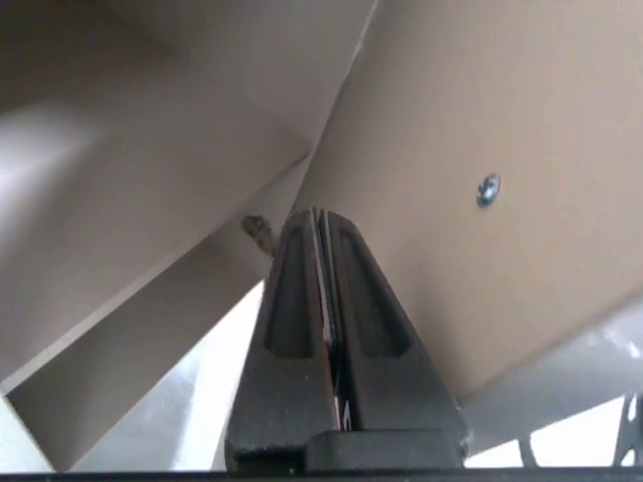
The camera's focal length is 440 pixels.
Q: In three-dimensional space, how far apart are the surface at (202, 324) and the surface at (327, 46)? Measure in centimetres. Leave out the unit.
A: 41.5
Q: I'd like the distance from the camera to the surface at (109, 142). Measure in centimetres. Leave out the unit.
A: 40.5
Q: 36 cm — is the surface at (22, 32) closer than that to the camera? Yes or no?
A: No.
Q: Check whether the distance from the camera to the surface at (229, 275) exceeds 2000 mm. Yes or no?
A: No.
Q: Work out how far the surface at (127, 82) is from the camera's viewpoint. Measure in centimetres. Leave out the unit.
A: 46.2
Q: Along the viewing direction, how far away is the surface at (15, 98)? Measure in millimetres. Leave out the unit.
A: 399
